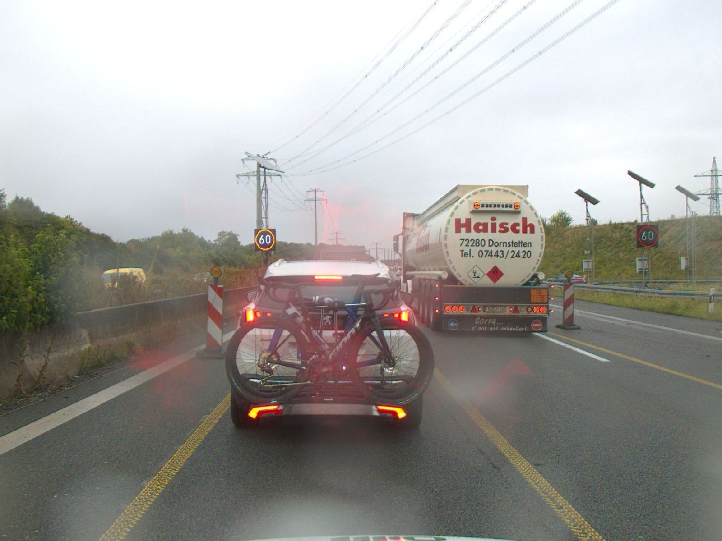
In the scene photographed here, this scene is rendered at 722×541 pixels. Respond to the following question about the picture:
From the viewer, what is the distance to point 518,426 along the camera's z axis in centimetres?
711

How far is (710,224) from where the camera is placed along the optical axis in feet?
224

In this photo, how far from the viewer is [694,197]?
4590 cm

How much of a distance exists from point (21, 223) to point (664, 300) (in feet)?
206

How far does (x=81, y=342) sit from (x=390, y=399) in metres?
6.48

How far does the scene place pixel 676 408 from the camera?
323 inches

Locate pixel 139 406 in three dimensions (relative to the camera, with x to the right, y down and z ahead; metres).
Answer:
(-2.44, 1.43, 7.98)

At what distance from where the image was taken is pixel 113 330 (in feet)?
38.9

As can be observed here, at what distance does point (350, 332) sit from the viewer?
6.12 metres

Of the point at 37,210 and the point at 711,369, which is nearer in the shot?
the point at 711,369

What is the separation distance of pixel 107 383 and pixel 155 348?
386 cm

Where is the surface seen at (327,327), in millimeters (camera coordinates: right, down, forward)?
(-282, 469, 6242)

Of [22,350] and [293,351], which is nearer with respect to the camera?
[293,351]

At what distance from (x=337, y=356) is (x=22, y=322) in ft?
14.8

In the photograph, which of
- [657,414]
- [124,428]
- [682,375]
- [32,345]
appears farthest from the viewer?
[682,375]

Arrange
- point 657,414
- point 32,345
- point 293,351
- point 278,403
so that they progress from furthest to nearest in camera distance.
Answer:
point 32,345 > point 657,414 > point 293,351 > point 278,403

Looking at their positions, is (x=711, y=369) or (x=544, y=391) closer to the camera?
(x=544, y=391)

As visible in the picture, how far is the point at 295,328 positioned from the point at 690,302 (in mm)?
24618

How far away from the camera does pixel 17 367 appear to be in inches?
336

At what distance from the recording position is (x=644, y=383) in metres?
9.99

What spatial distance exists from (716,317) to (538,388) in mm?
16279

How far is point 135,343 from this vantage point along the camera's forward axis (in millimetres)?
12379

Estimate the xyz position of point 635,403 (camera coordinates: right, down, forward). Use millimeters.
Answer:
(3145, 1450, 8402)
